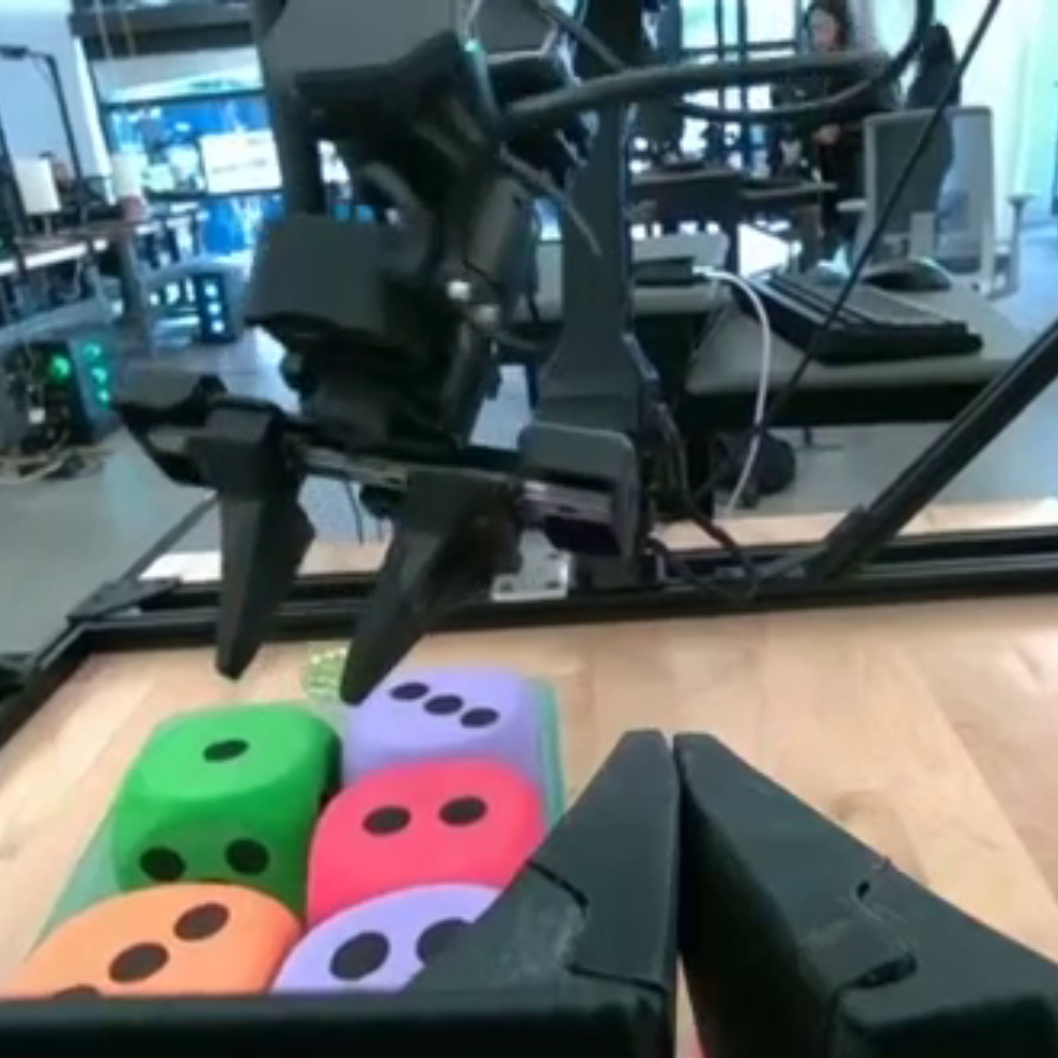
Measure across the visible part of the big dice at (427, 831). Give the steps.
Actual size ≈ 8.1 cm
Edges: (311, 855), (540, 808)
Size in pixels = √((540 - 311)² + (855 - 808)²) = 234 px
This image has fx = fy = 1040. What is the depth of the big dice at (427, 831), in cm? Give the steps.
Distance from the camera = focal length · actual size / size in pixels = 1040 · 8.1 / 234 = 36.0 cm
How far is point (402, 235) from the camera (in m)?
0.320
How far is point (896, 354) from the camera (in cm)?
101.4
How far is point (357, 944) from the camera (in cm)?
30.1
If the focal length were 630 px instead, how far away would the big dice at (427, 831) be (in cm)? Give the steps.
Distance from the camera = focal length · actual size / size in pixels = 630 · 8.1 / 234 = 21.8 cm
